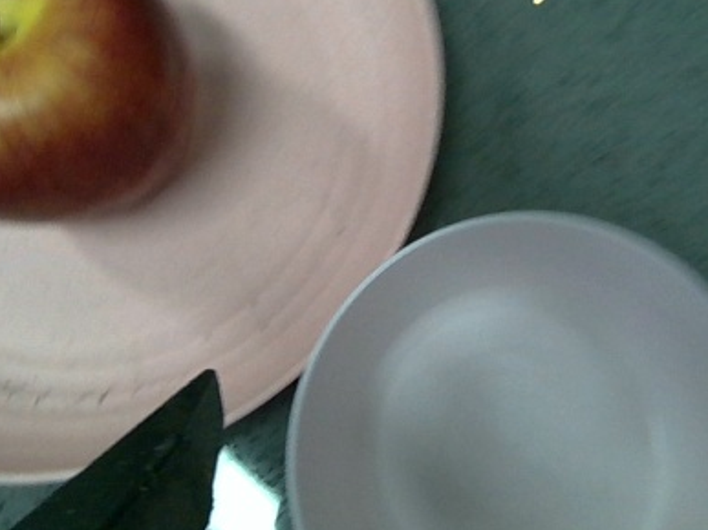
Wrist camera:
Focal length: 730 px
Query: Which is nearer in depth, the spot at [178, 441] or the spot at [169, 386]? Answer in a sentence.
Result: In this photo, of the spot at [178, 441] and the spot at [169, 386], the one closer to the camera is the spot at [178, 441].
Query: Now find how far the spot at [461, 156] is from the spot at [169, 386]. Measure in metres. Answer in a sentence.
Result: Measured in 3D, the distance from the spot at [169, 386] to the spot at [461, 156] is 0.118 meters.
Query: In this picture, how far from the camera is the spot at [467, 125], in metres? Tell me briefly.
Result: The spot at [467, 125] is at a depth of 0.246 meters.
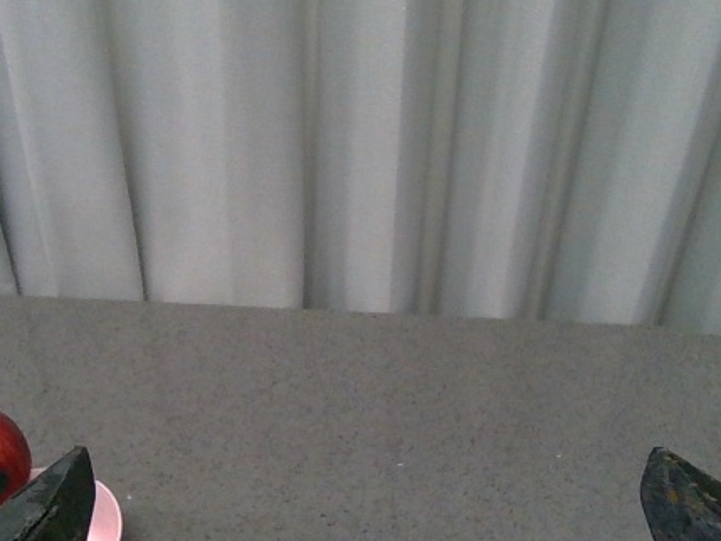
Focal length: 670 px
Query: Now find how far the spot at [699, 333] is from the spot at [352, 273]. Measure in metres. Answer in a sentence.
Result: Measured in 3D, the distance from the spot at [352, 273] to the spot at [699, 333] is 0.364 meters.
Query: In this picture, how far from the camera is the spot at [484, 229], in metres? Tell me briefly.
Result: The spot at [484, 229] is at a depth of 0.711 meters.
